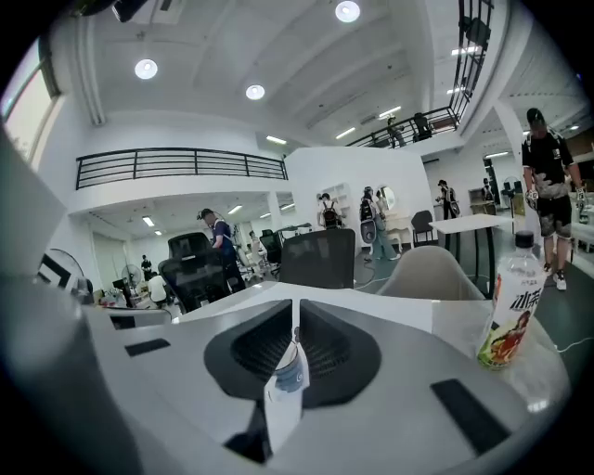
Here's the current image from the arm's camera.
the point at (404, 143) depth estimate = 10 ft.
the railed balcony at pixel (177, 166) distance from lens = 8 ft.
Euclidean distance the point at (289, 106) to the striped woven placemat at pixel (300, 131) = Not visible.
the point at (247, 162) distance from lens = 13 ft.
